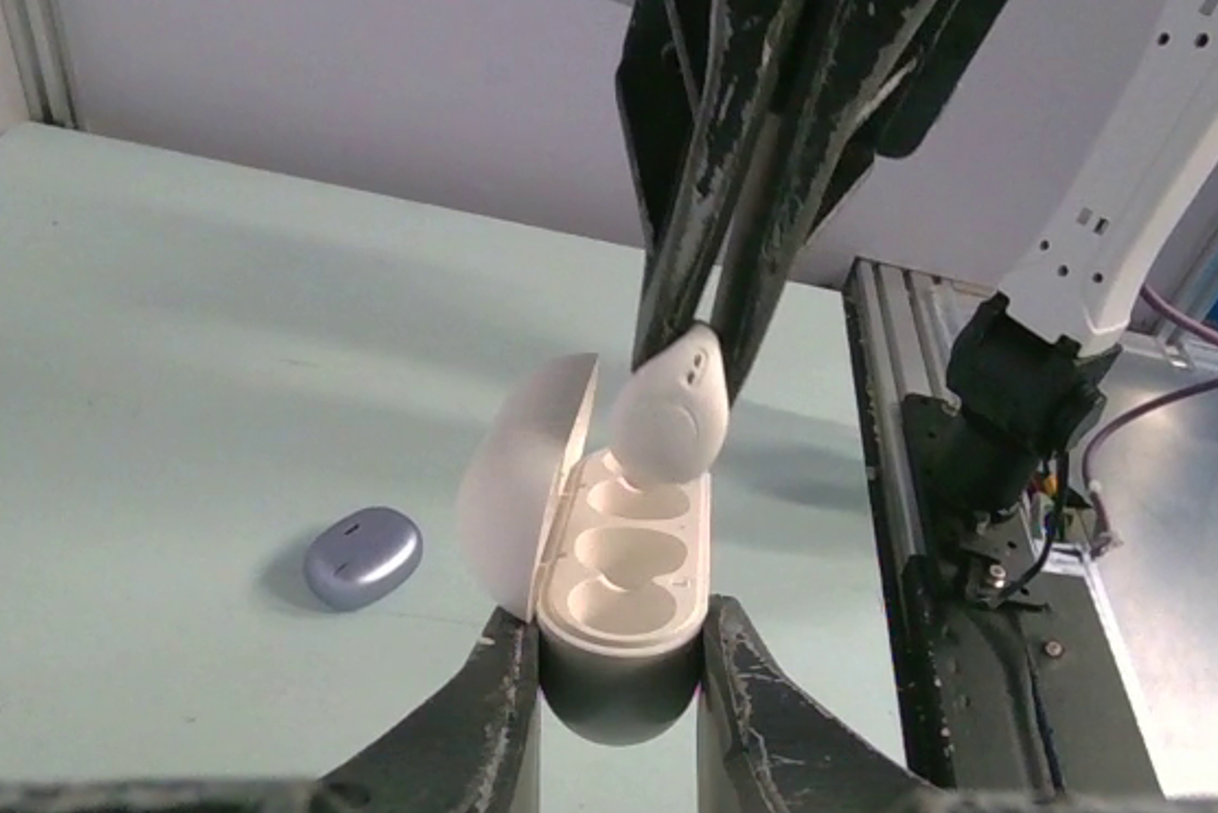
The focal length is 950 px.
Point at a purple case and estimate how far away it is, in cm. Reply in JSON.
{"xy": [362, 555], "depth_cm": 48.3}
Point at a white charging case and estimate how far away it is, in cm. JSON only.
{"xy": [632, 566], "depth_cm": 13.5}
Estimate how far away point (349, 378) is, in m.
0.620
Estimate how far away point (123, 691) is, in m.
0.430
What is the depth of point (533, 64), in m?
0.778
